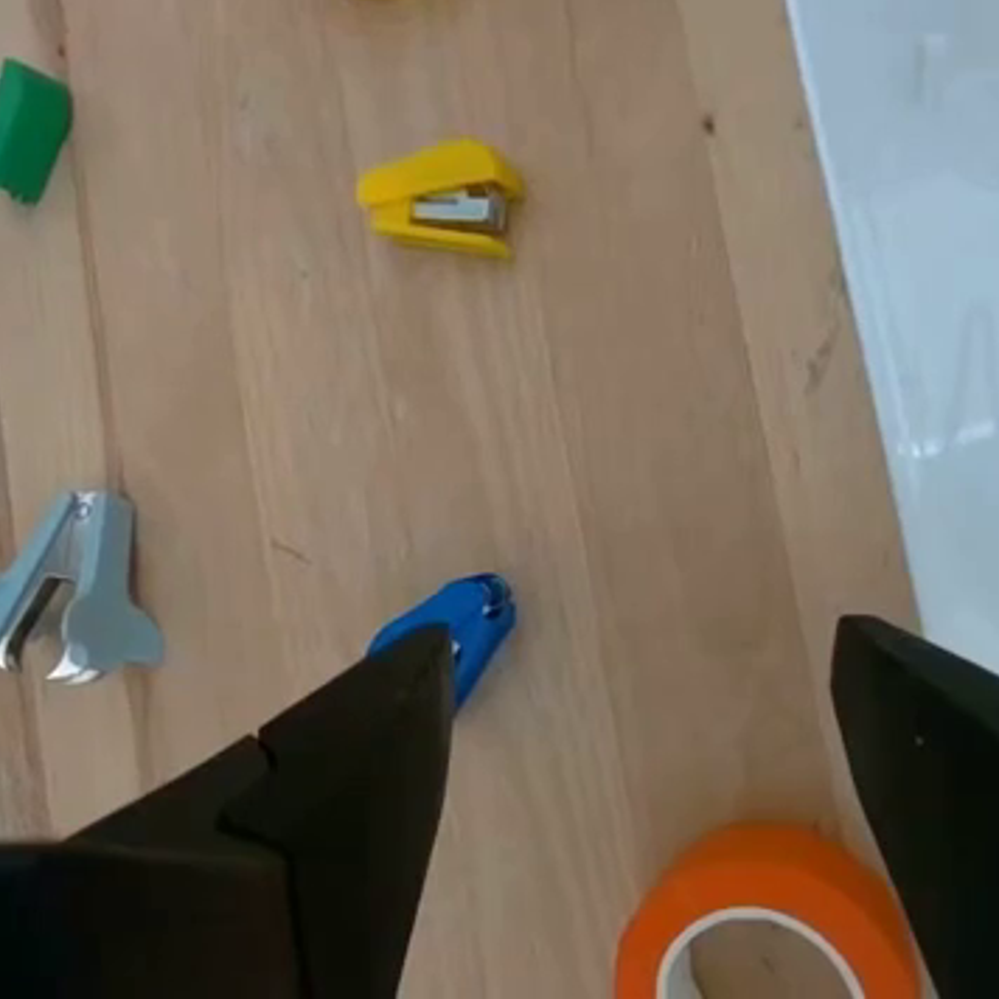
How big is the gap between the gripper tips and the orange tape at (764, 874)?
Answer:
97 mm
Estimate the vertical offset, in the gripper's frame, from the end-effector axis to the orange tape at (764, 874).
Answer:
down by 78 mm
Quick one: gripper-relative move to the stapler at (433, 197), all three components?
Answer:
left by 40 mm / up by 47 mm / forward by 138 mm
